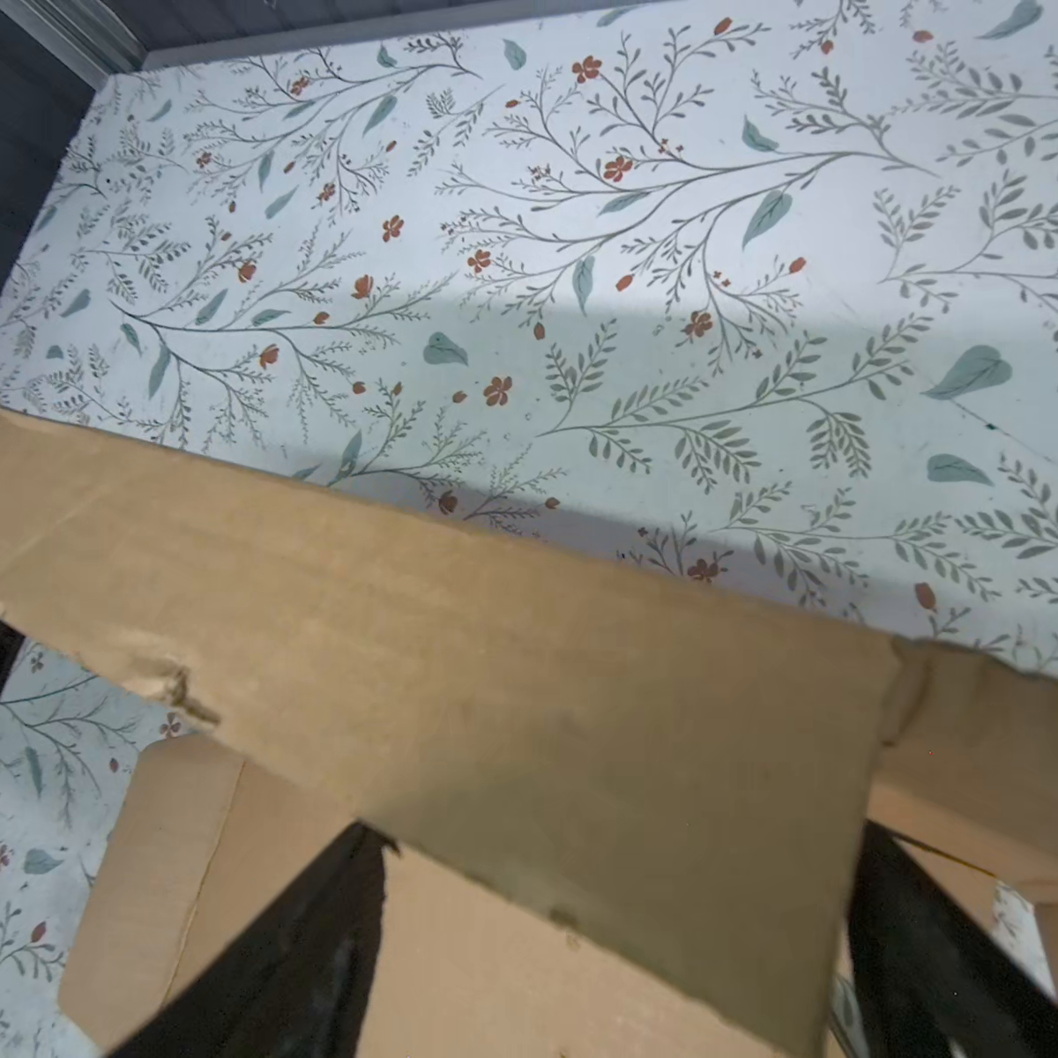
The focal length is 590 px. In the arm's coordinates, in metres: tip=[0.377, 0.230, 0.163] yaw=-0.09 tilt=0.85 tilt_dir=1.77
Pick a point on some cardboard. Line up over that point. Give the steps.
Cardboard: pixel (612, 733)
Spot straight below the gripper: (606, 854)
Offset right in the image ~ 0.008 m
Offset up in the image ~ 0.017 m
Image right, in the arm's axes = (cos(yaw), sin(yaw)) = (cos(-0.09), sin(-0.09)) = (0.996, -0.090)
Image up, in the arm's axes = (-sin(yaw), cos(yaw)) = (0.090, 0.996)
Move = offset right * image right + offset up * image up = 0.008 * (0.996, -0.090) + 0.017 * (0.090, 0.996) = (0.009, 0.016) m
Goal = tip + move = (0.377, 0.230) + (0.009, 0.016) = (0.386, 0.246) m
Length of the move = sqrt(0.009**2 + 0.016**2) = 0.018 m
Lined up before moving (within 0.02 m)? 0.018 < 0.02, so yes
